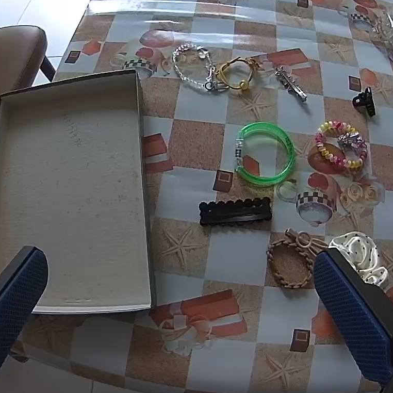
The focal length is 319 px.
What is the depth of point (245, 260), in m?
0.334
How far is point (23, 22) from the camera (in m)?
1.365
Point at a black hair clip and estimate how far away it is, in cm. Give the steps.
Pixel: (235, 211)
Edges: (199, 214), (271, 209)
Span in pixels = sqrt((271 - 199)^2 + (214 - 209)^2) = 72 px
True span: about 8.2 cm
Distance = focal length * true span / span in pixels = 319 * 8.2 / 72 = 36.3 cm
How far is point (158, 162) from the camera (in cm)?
39.0
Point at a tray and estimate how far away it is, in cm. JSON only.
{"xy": [67, 177], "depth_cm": 38.4}
